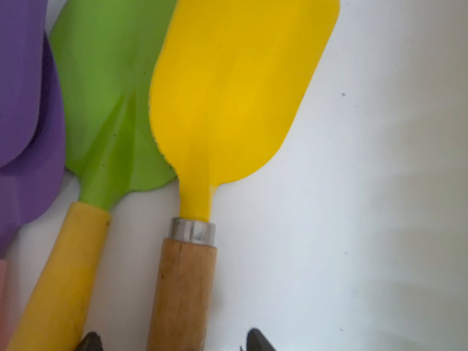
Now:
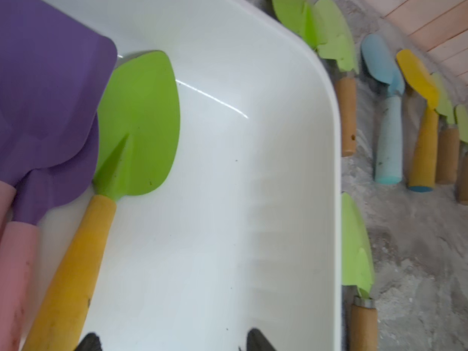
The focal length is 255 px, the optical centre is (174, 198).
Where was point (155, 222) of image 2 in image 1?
hidden
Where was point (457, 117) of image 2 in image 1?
out of view
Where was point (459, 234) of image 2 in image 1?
out of view
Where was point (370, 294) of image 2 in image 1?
out of view
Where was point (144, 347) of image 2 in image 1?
out of view
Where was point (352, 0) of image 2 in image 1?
out of view
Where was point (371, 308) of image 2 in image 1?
out of view
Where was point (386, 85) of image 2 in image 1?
out of view
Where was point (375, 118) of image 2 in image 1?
out of view
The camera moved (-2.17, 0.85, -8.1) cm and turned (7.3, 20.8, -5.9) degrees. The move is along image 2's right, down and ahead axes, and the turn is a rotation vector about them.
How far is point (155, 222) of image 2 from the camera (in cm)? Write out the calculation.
Match in image 1: hidden, so can't triangulate
Depth by eye ≈ 18.2 cm
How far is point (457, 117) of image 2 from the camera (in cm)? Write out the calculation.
Match in image 1: out of view, so can't triangulate
Depth by eye ≈ 43.0 cm
